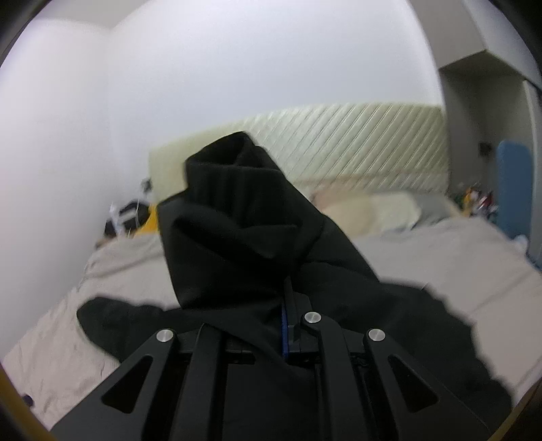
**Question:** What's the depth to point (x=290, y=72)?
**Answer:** 0.872 meters

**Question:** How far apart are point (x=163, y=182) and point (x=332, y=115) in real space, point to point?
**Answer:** 1.040 meters

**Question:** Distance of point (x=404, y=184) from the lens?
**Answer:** 0.857 meters

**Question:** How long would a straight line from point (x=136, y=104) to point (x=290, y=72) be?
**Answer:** 1.106 meters

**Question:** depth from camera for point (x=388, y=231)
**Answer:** 0.600 meters

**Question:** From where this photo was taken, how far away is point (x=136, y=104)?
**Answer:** 1.109 meters

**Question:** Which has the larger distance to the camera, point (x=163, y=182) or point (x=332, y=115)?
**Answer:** point (x=163, y=182)

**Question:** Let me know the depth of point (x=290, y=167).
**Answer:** 0.986 meters

